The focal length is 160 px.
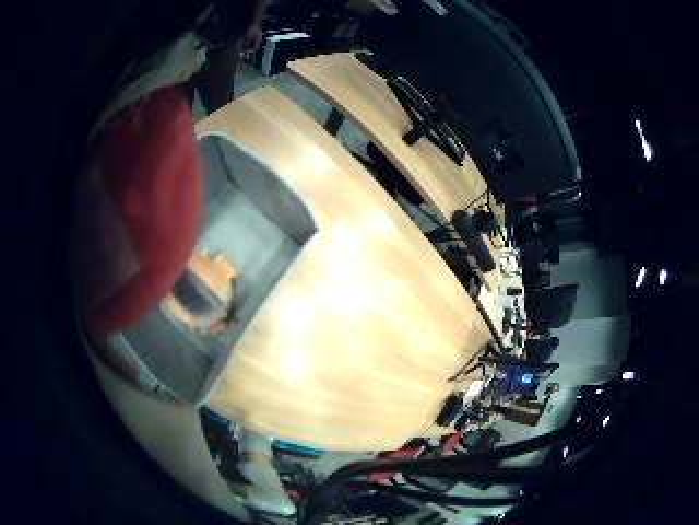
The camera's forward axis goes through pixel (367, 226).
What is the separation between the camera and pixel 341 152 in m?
0.426

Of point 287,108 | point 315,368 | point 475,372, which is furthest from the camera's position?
point 475,372

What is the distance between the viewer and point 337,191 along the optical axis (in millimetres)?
403

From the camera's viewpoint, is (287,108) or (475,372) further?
(475,372)

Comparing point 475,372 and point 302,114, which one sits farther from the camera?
point 475,372

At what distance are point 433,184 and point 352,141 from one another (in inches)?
47.45

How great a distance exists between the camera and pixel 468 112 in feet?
1.137

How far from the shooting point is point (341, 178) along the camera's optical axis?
0.414 meters

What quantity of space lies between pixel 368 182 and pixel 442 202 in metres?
0.252

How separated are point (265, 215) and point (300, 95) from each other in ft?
5.555

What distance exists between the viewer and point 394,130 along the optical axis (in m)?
0.448

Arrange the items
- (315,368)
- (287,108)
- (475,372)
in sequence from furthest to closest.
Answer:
(475,372) > (287,108) > (315,368)

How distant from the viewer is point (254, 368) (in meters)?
0.244

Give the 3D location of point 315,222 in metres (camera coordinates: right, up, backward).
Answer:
(-0.062, 0.023, -0.203)

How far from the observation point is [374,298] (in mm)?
409

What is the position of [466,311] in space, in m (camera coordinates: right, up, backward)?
(0.443, -0.312, -0.607)

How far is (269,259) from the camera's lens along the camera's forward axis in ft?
0.977

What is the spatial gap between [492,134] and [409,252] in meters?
0.470

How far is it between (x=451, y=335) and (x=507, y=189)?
1.931 feet

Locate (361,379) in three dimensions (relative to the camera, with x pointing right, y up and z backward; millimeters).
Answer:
(-8, -371, -353)

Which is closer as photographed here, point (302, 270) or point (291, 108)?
point (302, 270)

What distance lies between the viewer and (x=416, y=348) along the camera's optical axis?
1.482 ft

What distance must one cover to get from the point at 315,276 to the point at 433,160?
0.535 metres
